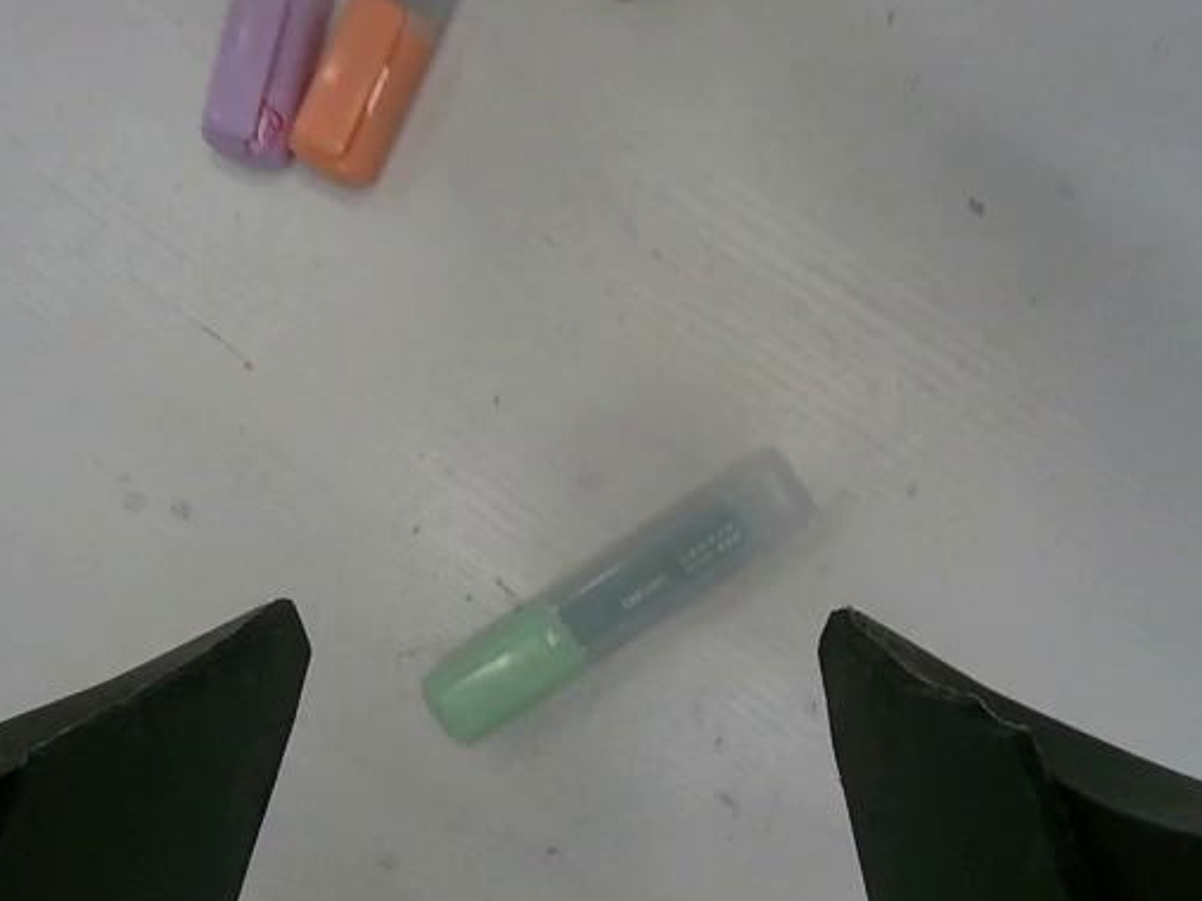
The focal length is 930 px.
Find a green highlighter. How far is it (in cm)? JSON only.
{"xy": [738, 515], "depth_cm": 25.1}
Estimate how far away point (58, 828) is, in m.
0.082
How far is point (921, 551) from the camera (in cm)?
25.0
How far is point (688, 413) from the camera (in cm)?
25.2
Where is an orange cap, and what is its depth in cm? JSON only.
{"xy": [375, 60], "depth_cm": 23.0}
